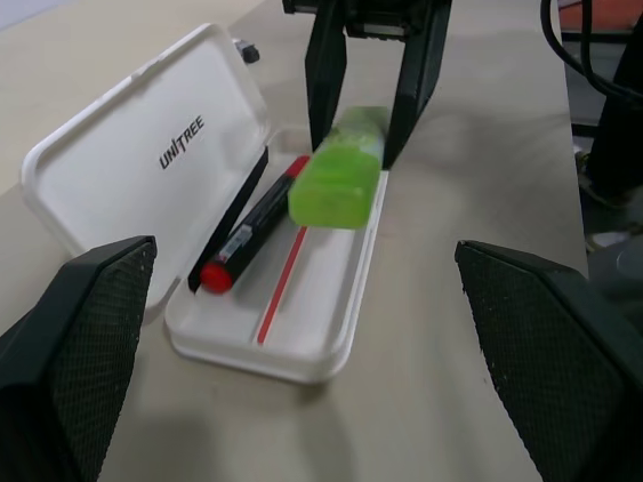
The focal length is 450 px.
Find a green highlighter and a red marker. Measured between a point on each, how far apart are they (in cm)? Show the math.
Green highlighter: pixel (340, 173), depth: about 16.8 cm
Red marker: pixel (251, 227), depth: about 24.4 cm
Difference across the image: about 4.3 cm
Depth difference = 24.4 - 16.8 = 7.6 cm
Distance = sqrt(difference across the image^2 + depth difference^2) = sqrt(4.3^2 + 7.6^2) = 8.7 cm
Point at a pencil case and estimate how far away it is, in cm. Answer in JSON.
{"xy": [346, 305], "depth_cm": 20.2}
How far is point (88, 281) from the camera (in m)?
0.072
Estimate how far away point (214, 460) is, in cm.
16.8
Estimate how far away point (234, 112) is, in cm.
30.3
